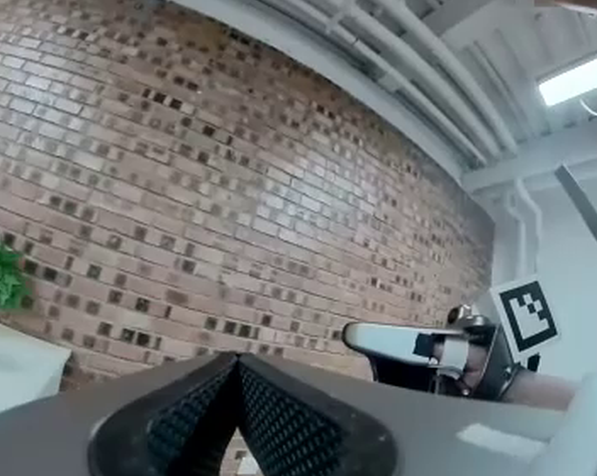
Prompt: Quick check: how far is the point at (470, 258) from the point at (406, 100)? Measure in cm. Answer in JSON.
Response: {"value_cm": 137.0}

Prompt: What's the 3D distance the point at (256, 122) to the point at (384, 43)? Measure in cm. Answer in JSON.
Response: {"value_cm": 85.0}

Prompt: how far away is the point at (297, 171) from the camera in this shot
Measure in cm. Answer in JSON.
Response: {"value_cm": 116.3}

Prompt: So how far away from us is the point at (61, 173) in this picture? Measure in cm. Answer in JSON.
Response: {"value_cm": 62.1}

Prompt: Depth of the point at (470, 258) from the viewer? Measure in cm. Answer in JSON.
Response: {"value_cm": 209.4}

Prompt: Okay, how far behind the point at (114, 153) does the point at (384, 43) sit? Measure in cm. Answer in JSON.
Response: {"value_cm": 45.6}

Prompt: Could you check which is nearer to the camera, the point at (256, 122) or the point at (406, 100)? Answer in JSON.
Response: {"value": "point at (256, 122)"}

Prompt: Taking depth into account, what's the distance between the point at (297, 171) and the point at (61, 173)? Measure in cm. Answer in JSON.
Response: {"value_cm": 96.7}

